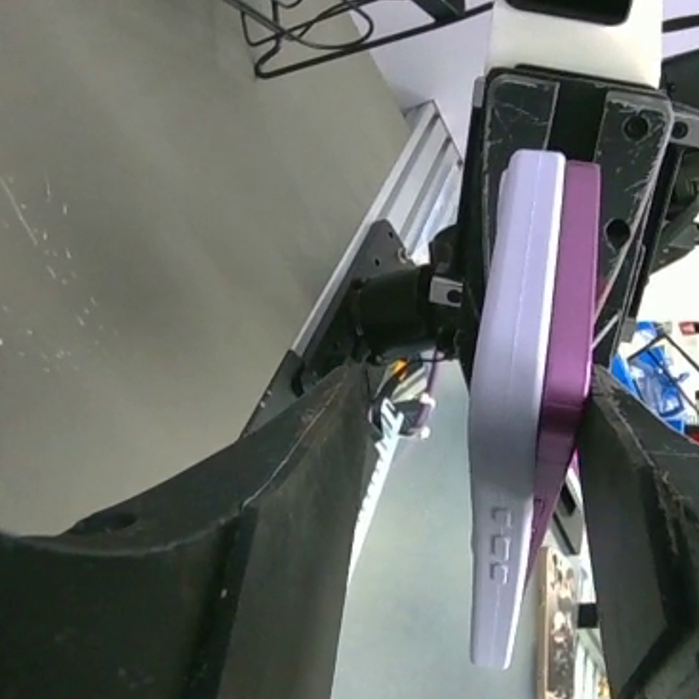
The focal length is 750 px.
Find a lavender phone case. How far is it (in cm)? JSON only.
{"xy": [515, 324], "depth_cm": 13.6}
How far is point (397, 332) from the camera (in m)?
0.531
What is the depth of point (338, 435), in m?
0.120
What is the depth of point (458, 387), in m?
0.695
